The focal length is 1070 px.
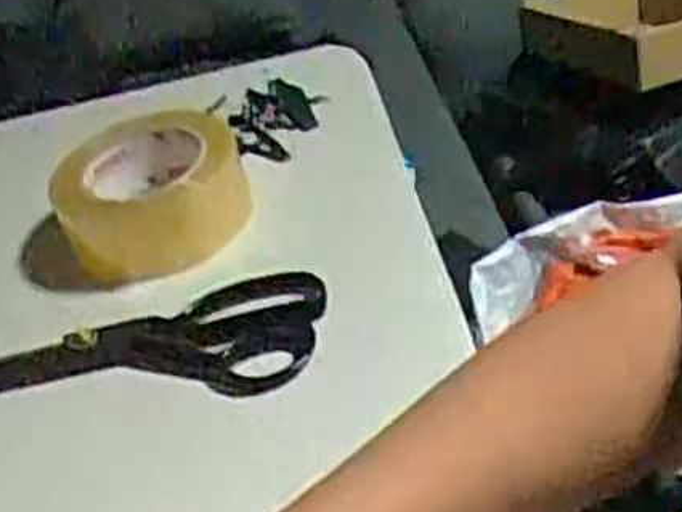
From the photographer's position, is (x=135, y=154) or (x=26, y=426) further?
(x=135, y=154)

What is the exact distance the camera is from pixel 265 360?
0.568 metres

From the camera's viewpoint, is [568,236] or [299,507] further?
[568,236]

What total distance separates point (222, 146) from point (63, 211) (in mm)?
107

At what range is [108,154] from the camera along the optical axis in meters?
0.711

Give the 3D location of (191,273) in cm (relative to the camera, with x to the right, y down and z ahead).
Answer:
(-8.7, 1.0, 63.4)

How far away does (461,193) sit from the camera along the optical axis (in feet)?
3.753

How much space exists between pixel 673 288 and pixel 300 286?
256mm

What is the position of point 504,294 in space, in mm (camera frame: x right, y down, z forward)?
(155, 37, 1005)

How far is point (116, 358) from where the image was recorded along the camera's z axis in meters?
0.593

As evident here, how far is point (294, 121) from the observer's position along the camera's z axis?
766 mm

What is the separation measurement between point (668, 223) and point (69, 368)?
64.2cm

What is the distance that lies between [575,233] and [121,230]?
51.2 centimetres

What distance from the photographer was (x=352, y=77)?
31.61 inches

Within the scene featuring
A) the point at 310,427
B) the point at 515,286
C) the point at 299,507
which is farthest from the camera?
the point at 515,286

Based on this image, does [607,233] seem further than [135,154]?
Yes

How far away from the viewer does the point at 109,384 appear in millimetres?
596

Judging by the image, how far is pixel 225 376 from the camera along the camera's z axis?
1.872 feet

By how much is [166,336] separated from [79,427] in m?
0.072

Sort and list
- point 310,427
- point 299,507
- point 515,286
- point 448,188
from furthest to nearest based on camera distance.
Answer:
point 448,188 > point 515,286 > point 310,427 > point 299,507

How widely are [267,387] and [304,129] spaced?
0.261 metres

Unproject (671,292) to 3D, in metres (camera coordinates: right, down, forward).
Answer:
(0.127, 0.014, 0.402)

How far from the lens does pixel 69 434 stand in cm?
61.2
